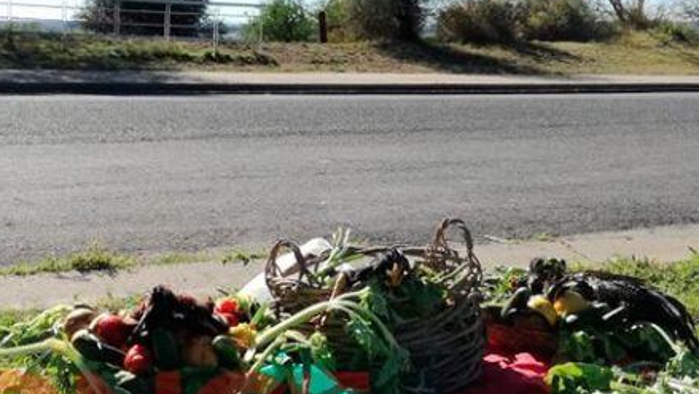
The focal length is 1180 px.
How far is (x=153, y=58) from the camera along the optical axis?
63.7 feet

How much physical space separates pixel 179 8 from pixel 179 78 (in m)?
9.05

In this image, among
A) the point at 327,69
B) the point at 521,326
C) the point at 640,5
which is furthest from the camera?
the point at 640,5

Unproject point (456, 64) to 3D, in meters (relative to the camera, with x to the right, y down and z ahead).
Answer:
(1.96, -2.43, 21.83)

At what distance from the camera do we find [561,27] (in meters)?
28.9

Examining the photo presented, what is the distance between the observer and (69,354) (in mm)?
3429

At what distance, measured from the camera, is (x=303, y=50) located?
2146 cm

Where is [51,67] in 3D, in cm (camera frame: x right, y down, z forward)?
(-446, -193, 1760)

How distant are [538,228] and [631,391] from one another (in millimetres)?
3648

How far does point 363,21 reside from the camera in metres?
24.3

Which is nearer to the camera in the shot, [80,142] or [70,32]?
[80,142]

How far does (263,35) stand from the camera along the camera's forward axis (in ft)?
81.4

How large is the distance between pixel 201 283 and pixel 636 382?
2.21 metres

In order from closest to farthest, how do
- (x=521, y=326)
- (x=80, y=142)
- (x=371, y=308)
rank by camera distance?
(x=371, y=308) → (x=521, y=326) → (x=80, y=142)

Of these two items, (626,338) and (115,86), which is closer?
(626,338)

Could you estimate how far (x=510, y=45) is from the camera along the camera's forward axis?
2482cm

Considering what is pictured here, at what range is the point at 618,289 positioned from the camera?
4.28m

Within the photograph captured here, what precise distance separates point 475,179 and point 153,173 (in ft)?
8.10

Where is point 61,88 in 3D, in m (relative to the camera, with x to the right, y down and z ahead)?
(-3.69, -1.38, 15.03)

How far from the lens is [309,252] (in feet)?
13.8

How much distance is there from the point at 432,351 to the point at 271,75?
48.2 feet

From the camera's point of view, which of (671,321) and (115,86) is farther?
(115,86)

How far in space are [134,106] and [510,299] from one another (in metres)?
9.54
